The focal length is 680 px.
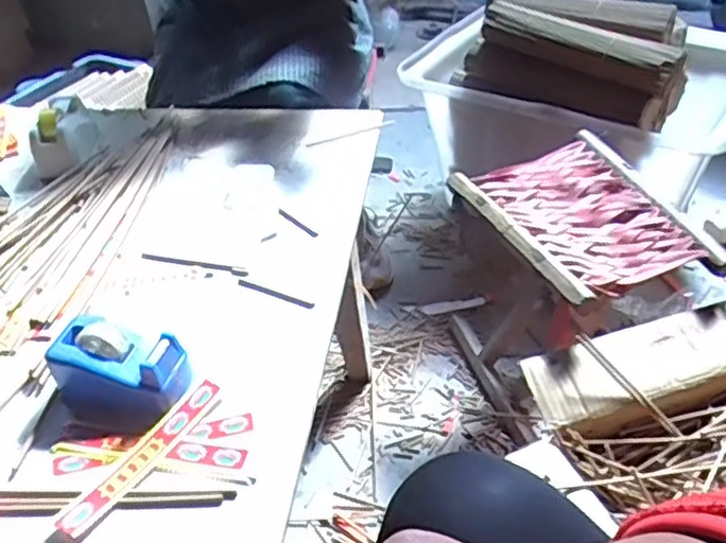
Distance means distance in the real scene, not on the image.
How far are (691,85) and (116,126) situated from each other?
3.481 feet

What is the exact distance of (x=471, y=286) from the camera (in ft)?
4.19

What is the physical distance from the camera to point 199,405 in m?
0.53

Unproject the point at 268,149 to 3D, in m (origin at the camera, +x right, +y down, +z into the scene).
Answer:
(-0.117, -0.151, 0.839)

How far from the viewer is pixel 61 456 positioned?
0.50 meters

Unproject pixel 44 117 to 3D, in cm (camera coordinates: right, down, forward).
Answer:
(-37.4, -18.1, 80.0)

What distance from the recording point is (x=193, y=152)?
0.84 metres

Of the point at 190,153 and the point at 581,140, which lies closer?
the point at 190,153

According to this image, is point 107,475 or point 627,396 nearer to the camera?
point 107,475

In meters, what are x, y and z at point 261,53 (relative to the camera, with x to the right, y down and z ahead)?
(-0.158, -0.341, 1.066)

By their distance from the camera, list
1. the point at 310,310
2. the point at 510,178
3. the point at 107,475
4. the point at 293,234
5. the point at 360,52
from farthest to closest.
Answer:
the point at 360,52 > the point at 510,178 > the point at 293,234 > the point at 310,310 > the point at 107,475

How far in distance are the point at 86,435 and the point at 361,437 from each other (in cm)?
55.3

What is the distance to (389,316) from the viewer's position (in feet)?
3.93

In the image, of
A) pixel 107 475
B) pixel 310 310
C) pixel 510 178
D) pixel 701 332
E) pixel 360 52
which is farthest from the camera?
pixel 360 52

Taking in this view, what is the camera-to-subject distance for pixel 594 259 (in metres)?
0.84

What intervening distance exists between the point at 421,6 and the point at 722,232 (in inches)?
57.95

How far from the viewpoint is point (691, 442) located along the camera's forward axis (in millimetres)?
749

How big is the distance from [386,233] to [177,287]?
76.3cm

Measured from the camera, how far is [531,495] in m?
0.44

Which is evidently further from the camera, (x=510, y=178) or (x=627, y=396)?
(x=510, y=178)

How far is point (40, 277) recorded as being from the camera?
661 millimetres

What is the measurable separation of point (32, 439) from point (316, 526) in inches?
19.30

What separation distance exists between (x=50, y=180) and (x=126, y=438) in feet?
1.39
